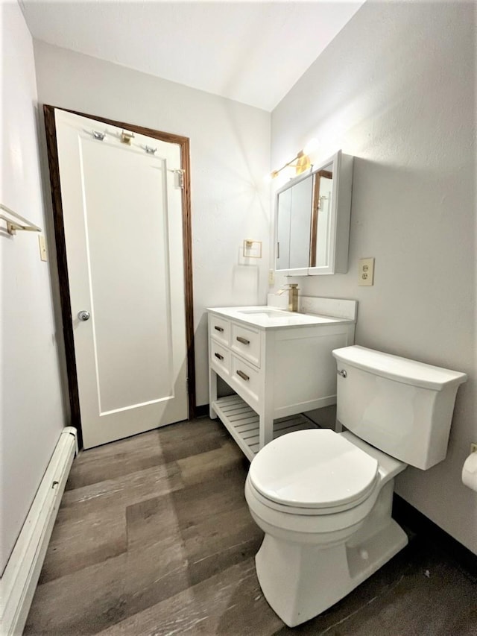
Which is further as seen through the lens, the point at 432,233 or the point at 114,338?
the point at 114,338

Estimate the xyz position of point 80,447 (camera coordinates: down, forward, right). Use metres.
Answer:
(0.83, 1.62, -1.01)

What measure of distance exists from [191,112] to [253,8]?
65 cm

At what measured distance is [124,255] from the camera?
1.61 m

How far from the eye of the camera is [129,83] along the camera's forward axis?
157cm

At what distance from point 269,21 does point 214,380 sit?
7.00 feet

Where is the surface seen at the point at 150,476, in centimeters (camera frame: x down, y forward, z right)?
(88, 140, -49)

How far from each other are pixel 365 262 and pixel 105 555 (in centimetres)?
171

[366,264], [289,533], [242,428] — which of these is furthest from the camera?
[242,428]

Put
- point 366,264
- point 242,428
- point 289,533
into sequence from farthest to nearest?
point 242,428
point 366,264
point 289,533

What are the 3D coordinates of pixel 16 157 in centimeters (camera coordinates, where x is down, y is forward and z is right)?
(-68, 107, -94)

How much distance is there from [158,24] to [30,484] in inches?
88.5

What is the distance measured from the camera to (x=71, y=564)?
97 centimetres

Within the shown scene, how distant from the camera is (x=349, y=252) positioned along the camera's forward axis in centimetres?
137

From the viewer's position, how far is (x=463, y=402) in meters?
0.92

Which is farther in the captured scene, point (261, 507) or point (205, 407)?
point (205, 407)

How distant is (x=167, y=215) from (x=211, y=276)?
0.52 m

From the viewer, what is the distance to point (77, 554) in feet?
3.29

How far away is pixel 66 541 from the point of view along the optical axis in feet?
3.45

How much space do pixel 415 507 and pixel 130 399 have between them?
1.66 meters

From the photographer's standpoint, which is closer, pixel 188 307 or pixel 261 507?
pixel 261 507

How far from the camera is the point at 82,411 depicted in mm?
1599

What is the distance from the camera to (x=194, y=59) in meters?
1.50
